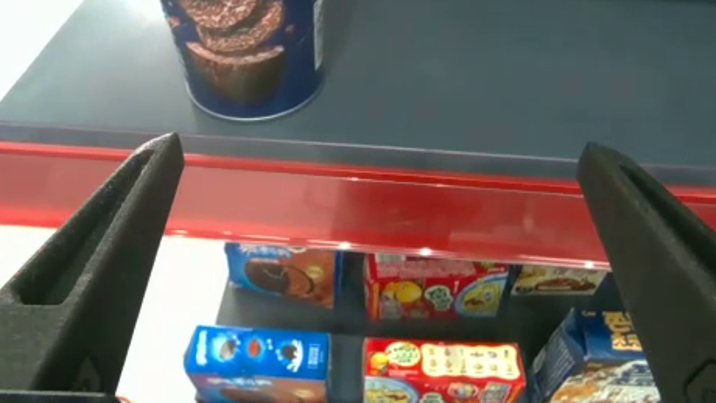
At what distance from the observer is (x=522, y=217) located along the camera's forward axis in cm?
21.5

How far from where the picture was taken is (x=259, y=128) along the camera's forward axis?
217 mm

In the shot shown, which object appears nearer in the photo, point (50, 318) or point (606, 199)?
point (50, 318)

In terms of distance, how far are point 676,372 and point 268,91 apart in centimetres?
17.0

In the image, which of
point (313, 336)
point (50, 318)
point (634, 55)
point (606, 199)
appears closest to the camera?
point (50, 318)

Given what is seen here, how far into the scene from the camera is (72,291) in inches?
3.16

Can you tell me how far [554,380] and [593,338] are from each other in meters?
0.073

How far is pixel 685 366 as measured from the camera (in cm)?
9.0

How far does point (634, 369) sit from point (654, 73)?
28.5 cm

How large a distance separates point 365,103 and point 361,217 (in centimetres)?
5.2

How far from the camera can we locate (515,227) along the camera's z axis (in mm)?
218

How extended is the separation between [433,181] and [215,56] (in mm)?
100

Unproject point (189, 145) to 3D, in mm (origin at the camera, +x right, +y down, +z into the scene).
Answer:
(-73, -24, 216)

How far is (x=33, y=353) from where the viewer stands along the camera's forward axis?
0.228 ft

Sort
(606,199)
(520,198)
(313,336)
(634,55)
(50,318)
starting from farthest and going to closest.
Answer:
(313,336)
(634,55)
(520,198)
(606,199)
(50,318)

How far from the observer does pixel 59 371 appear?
0.072 metres

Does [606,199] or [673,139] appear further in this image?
[673,139]

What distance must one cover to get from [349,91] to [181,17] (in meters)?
0.080

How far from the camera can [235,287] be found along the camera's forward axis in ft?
1.989

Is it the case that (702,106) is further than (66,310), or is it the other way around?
(702,106)

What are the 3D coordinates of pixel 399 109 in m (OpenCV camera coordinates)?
(0.018, -0.041, 0.227)

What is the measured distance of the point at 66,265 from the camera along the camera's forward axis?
8.7 centimetres

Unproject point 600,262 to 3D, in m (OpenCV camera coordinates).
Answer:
(0.105, 0.026, 0.226)
